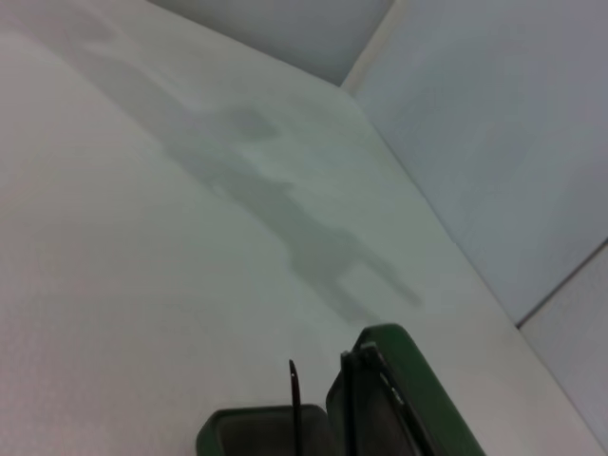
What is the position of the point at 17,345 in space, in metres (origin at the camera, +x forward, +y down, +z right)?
(0.219, 0.044, -0.110)

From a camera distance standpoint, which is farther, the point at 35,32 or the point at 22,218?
the point at 35,32

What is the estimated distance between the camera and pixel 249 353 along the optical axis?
282 mm

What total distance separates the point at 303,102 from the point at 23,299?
399 millimetres

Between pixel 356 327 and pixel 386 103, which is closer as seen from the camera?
pixel 356 327

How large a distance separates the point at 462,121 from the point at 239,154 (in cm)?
23.4

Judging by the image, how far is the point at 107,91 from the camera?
39.0 cm

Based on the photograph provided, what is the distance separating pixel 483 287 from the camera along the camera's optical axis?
489 millimetres

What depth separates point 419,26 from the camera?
2.005 feet

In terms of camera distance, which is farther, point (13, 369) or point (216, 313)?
point (216, 313)

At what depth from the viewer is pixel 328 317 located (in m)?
0.340

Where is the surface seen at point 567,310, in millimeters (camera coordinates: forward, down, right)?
(442, 61, 196)

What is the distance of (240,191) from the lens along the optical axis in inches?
15.37

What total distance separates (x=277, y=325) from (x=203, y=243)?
0.063 metres

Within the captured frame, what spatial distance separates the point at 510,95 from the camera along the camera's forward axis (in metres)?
0.508

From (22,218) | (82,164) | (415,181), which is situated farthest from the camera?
(415,181)

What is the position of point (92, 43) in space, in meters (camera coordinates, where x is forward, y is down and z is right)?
(0.429, -0.138, -0.161)

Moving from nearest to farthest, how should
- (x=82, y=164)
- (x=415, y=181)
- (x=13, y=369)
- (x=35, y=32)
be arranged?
(x=13, y=369) → (x=82, y=164) → (x=35, y=32) → (x=415, y=181)

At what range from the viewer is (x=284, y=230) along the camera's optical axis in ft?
1.261

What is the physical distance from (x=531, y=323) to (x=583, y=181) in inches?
4.62

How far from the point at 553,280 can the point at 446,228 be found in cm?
11.3

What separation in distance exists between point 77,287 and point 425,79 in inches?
17.34

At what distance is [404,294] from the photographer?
1.345 feet
